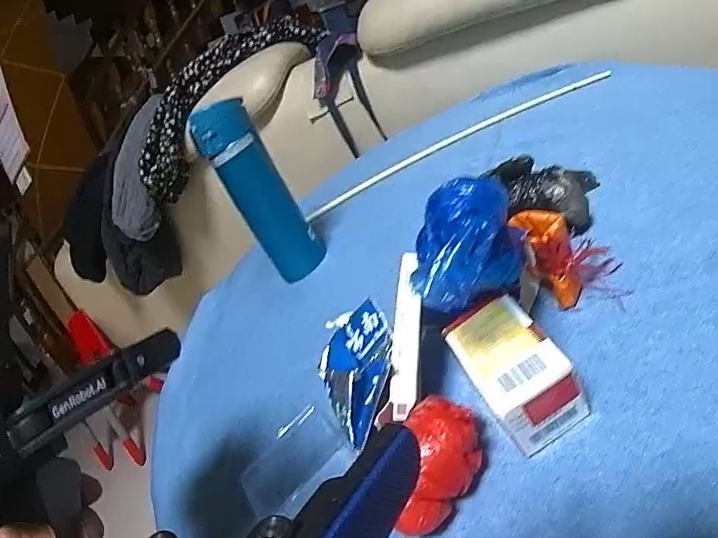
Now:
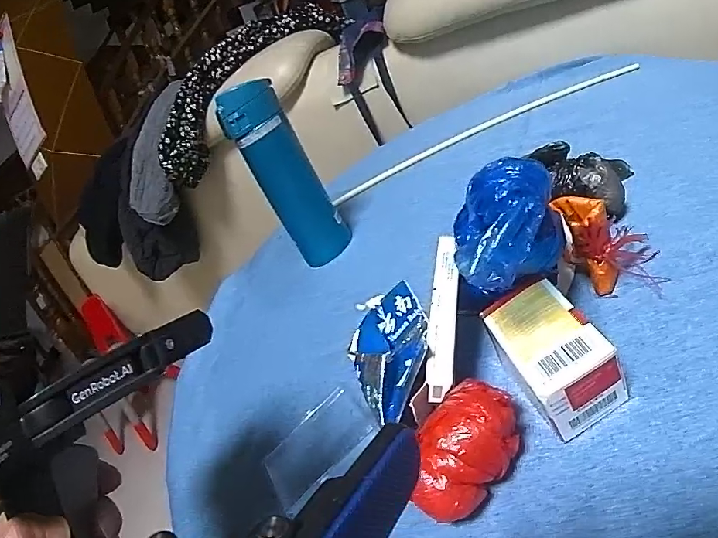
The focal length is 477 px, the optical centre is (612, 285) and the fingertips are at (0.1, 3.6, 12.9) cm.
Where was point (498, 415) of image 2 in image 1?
[459, 432]
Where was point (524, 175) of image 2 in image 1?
[477, 195]
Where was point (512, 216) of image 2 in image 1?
[464, 236]
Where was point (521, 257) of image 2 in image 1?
[474, 276]
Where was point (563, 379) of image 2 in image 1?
[520, 396]
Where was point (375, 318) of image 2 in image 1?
[343, 335]
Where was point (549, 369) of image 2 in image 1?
[507, 386]
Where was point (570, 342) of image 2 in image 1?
[527, 359]
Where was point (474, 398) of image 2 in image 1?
[436, 415]
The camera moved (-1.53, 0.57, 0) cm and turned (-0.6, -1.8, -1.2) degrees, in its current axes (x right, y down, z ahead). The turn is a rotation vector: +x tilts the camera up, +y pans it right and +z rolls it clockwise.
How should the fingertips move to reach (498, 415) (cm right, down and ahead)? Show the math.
Same point in image 1: (459, 432)
Lens distortion: too large to triangulate
Depth by eye ≈ 23.9 cm
Right of the camera ≈ -6.0 cm
Down from the camera ≈ 6.8 cm
Offset = (right, down, depth) - fingertips = (-6.0, 6.8, 23.9) - (0.1, 3.6, 12.9) = (-6.1, 3.2, 11.0) cm
Between the fingers? no
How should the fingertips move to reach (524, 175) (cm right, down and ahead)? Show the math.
Same point in image 1: (477, 195)
Lens distortion: too large to triangulate
Depth by eye ≈ 23.8 cm
Right of the camera ≈ -4.5 cm
Down from the camera ≈ -5.7 cm
Offset = (right, down, depth) - fingertips = (-4.5, -5.7, 23.8) - (0.1, 3.6, 12.9) = (-4.6, -9.3, 10.9) cm
Between the fingers? no
